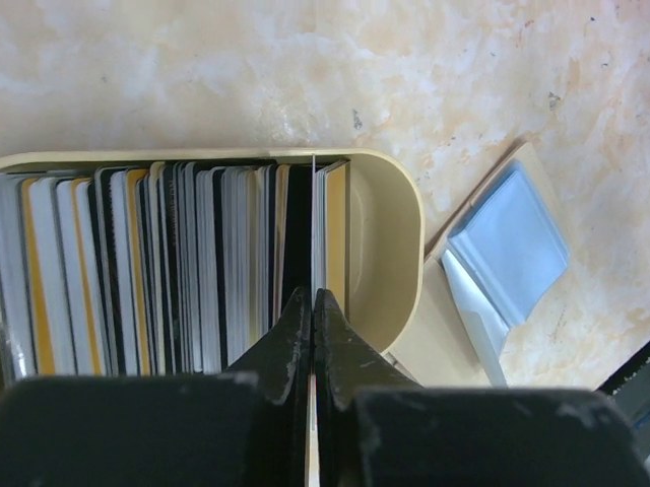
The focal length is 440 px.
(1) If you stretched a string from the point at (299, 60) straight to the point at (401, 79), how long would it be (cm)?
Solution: Approximately 6.0 centimetres.
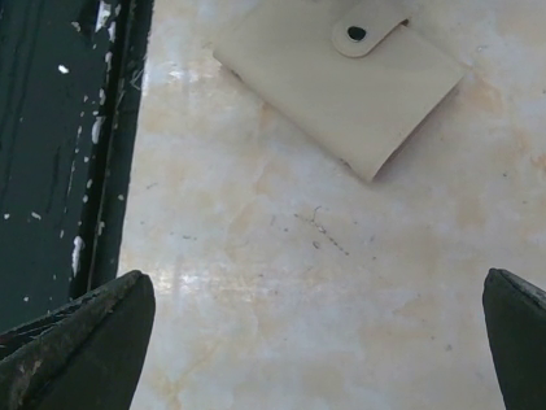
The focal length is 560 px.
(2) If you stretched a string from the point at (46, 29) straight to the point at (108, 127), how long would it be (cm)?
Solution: Approximately 6.7 centimetres.
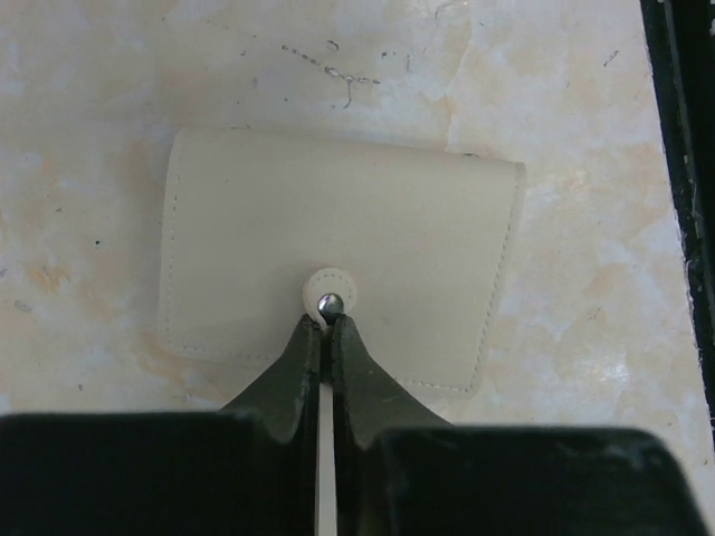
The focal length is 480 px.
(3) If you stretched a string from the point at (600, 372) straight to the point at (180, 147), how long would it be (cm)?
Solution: Approximately 15.6 centimetres.
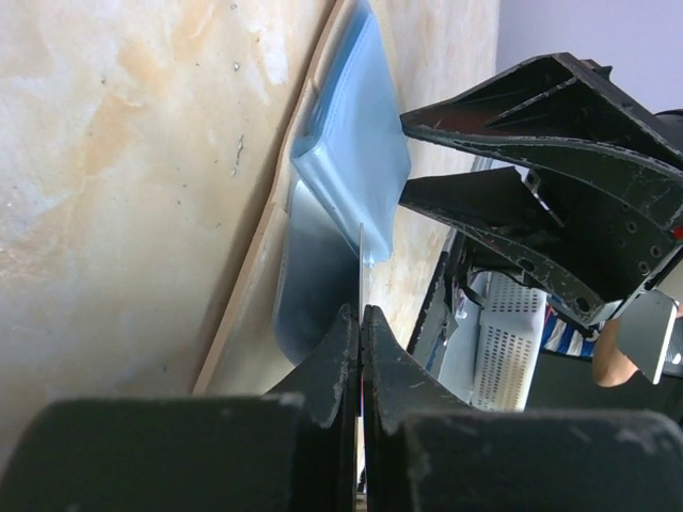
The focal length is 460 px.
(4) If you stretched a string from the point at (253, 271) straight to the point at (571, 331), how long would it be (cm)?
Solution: Approximately 179.1 centimetres.
